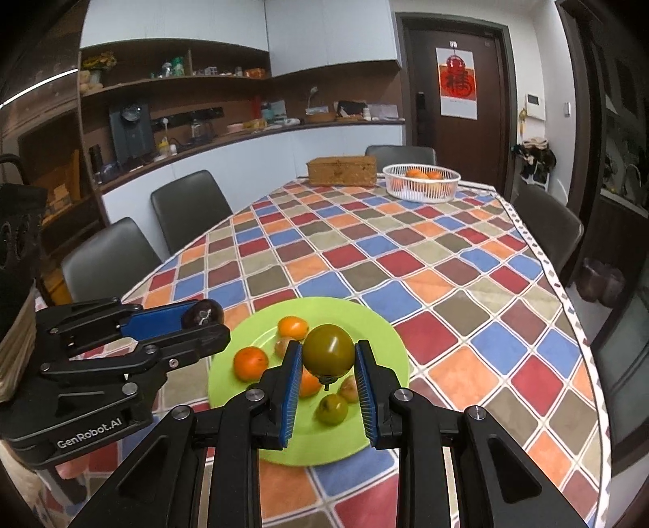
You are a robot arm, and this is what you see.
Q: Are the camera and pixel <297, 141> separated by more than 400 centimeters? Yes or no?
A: no
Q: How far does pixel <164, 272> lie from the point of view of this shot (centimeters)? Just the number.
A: 50.0
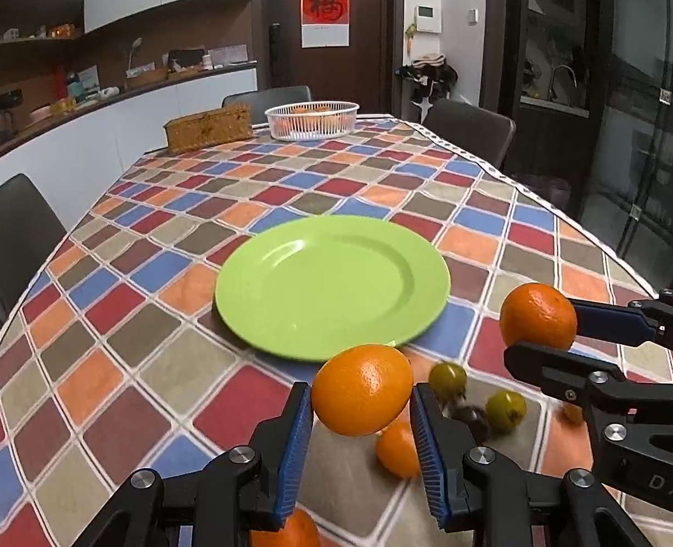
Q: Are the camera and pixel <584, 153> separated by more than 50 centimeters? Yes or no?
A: yes
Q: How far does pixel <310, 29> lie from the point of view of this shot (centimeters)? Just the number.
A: 192.4
